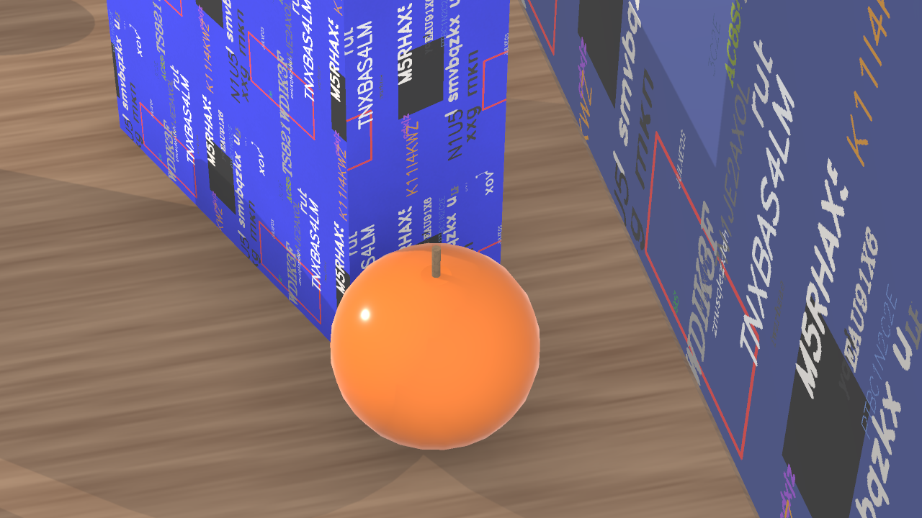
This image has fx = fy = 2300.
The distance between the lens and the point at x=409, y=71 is 0.647 m.
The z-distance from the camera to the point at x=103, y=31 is 0.833 m.
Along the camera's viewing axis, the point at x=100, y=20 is 0.838 m out.
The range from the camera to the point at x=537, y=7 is 1.032 m.
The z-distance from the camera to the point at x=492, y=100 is 0.676 m.
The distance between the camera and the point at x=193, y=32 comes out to 0.706 m.
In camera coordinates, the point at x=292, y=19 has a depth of 0.646 m.
